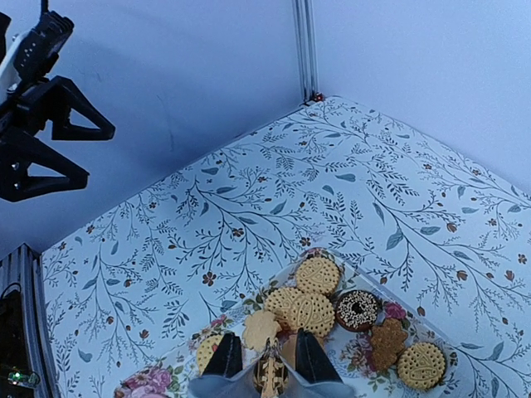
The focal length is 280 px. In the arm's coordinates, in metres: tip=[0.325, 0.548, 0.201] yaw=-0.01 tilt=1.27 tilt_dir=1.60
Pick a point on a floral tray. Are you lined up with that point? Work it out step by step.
Floral tray: pixel (164, 379)
Spot straight below the gripper: (297, 397)
Gap right in the picture: about -0.134 m
Gap up in the picture: about 0.015 m
Picture right, in the arm's axes = (cos(yaw), sin(yaw)) = (cos(-0.01), sin(-0.01)) = (1.000, -0.010)
Picture up, in the arm's axes = (-sin(yaw), cos(yaw)) = (0.010, 1.000)
Move = gap right * picture right + gap up * picture up = -0.134 * (1.000, -0.010) + 0.015 * (0.010, 1.000) = (-0.134, 0.016) m
Target = tip + move = (0.325, 0.548) + (-0.134, 0.016) = (0.191, 0.564) m
Distance to move = sqrt((-0.134)^2 + 0.016^2) = 0.135 m
Lined up (within 0.02 m)? 0.135 >= 0.02, so no
